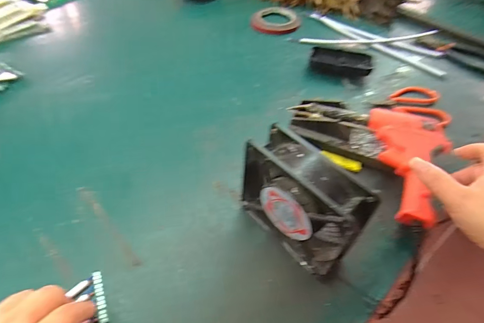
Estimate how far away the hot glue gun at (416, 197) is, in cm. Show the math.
Edge pixels: (409, 113), (409, 224)
True size: about 13.9 cm
Apparent size = 224 - 113 = 111 px
Focal length: about 310 px
Depth = focal length * true size / apparent size = 310 * 13.9 / 111 = 38.8 cm
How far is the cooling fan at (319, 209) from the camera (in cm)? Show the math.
Edge pixels: (245, 144), (364, 227)
True size: about 14.5 cm
Apparent size = sqrt((364 - 245)^2 + (227 - 144)^2) = 145 px
Depth = focal length * true size / apparent size = 310 * 14.5 / 145 = 31.0 cm
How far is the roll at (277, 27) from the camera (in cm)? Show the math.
Edge pixels: (250, 20), (300, 20)
True size: about 11.2 cm
Apparent size = 300 - 250 = 50 px
Depth = focal length * true size / apparent size = 310 * 11.2 / 50 = 69.4 cm
